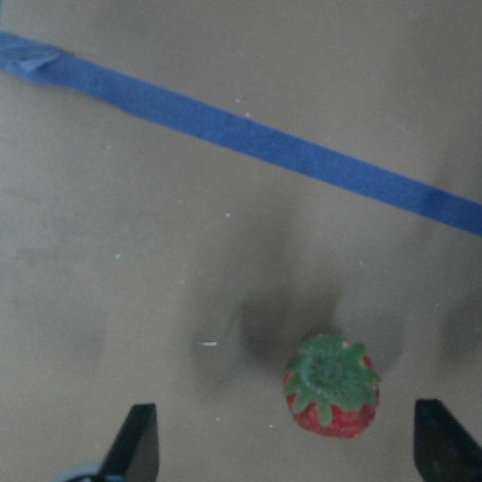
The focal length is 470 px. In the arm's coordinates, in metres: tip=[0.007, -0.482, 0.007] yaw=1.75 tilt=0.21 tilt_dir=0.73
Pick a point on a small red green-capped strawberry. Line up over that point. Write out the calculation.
Small red green-capped strawberry: at (331, 378)
Spot straight below the gripper: (276, 393)
Error right in the picture ≈ 0.016 m
Error up in the picture ≈ 0.014 m
Picture right, in the arm's axes = (cos(yaw), sin(yaw)) = (cos(1.75), sin(1.75)) = (-0.178, 0.984)
Picture up, in the arm's axes = (-sin(yaw), cos(yaw)) = (-0.984, -0.178)
Move = error right · picture right + error up · picture up = 0.016 · (-0.178, 0.984) + 0.014 · (-0.984, -0.178) = (-0.017, 0.013) m
New position = tip + move = (0.007, -0.482) + (-0.017, 0.013) = (-0.010, -0.469) m
Length of the move = √((-0.017)² + 0.013²) = 0.021 m
Lined up to begin with (within 0.02 m)? 0.021 ≥ 0.02, so no
